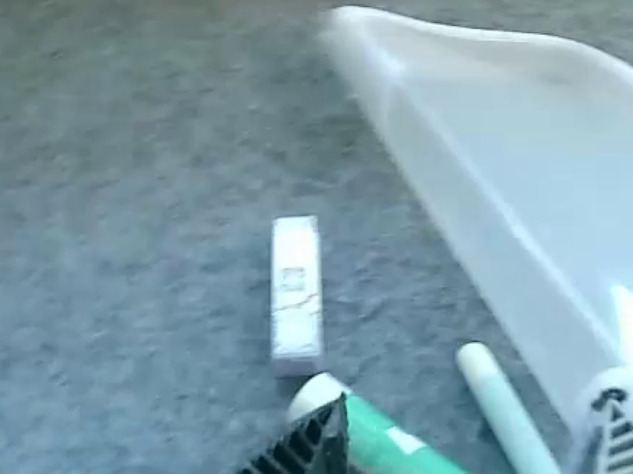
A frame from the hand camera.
Would pushing the pale slim stick near x=510, y=422 away from the green glue stick near x=408, y=471 send it rightward in this image? Answer: Yes.
Would the pale slim stick near x=510, y=422 mostly fit inside a crop of the image's left half? Answer: No.
